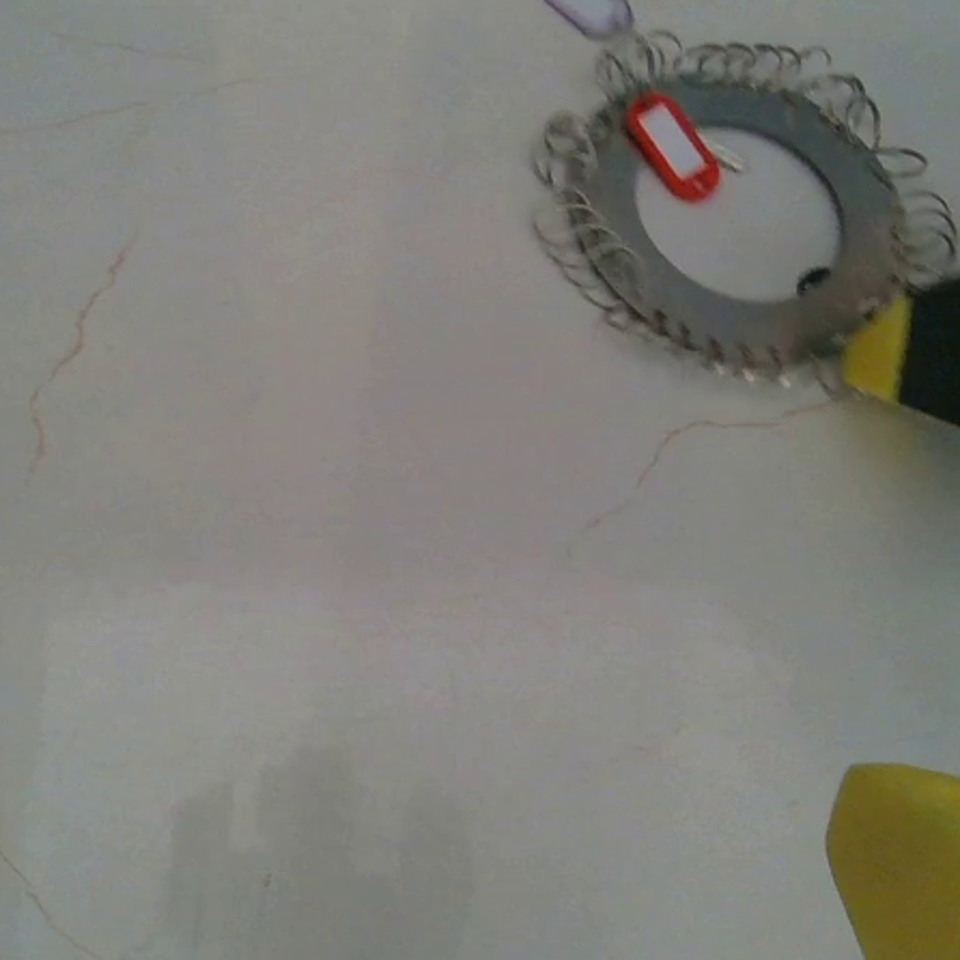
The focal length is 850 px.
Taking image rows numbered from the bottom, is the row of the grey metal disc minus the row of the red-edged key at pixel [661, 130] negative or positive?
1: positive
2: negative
2
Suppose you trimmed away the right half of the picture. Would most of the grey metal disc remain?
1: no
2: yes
1
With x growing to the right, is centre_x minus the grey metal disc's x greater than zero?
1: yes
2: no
2
